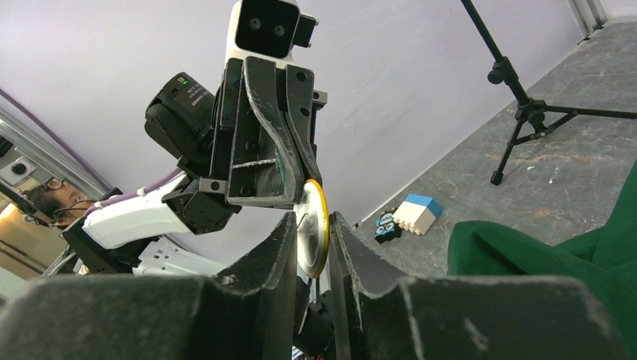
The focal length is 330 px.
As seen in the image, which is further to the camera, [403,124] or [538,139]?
[403,124]

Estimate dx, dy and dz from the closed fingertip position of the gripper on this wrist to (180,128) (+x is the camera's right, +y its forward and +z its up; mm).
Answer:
(-116, 129, 62)

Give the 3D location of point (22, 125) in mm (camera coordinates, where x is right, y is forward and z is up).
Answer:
(-583, 639, 110)

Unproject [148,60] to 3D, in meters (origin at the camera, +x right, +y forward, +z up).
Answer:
(-0.326, 0.625, 0.234)

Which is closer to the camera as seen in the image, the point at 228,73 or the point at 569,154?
the point at 228,73

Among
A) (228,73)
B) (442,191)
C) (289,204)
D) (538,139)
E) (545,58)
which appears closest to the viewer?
(289,204)

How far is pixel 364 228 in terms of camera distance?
0.699 metres

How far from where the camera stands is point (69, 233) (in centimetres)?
42.3

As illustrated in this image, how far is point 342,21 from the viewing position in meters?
0.628

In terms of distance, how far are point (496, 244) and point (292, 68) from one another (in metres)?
0.212

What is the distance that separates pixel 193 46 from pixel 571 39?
30.58 inches

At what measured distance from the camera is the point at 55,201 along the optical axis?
0.681 m

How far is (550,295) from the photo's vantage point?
0.107ft

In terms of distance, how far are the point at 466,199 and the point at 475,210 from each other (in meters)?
0.034

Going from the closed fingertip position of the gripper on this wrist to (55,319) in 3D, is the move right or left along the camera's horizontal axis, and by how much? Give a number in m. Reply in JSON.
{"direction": "left", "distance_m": 0.024}

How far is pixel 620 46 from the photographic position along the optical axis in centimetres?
54.1

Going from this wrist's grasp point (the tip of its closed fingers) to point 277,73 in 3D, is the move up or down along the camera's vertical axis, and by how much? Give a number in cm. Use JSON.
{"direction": "up", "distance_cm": 9.2}

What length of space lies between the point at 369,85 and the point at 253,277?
2.159 feet

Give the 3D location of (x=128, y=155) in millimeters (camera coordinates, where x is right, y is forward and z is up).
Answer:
(-405, 694, 55)

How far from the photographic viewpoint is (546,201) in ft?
1.430

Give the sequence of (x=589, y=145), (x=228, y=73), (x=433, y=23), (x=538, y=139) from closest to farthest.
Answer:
(x=228, y=73) < (x=589, y=145) < (x=538, y=139) < (x=433, y=23)

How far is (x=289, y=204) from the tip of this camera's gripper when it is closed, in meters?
0.020

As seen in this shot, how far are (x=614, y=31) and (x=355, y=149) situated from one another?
510 mm

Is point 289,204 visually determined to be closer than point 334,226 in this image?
No

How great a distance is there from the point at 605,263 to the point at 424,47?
496 millimetres

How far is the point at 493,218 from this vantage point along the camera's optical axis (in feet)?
1.569

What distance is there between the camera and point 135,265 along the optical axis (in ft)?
1.538
